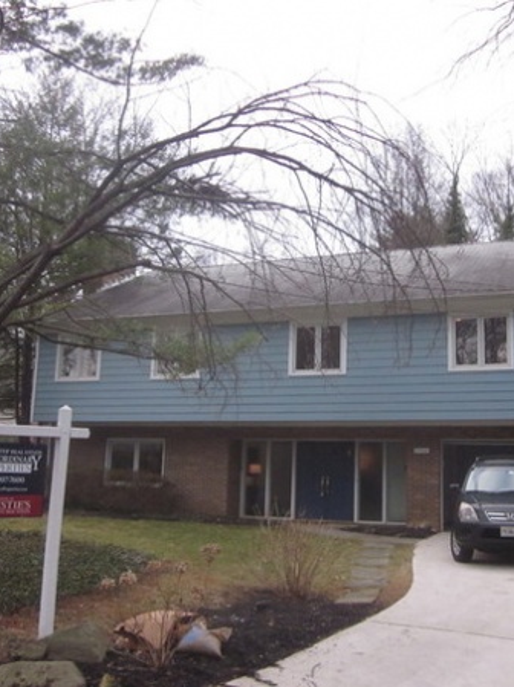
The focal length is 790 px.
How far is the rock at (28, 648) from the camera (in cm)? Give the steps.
Edge pixels: (8, 650), (47, 650)
Actual size ≈ 29.0 cm
Size in pixels = 47 - 8 = 39 px
Depth = focal length × actual size / size in pixels = 790 × 29.0 / 39 = 587.4 cm
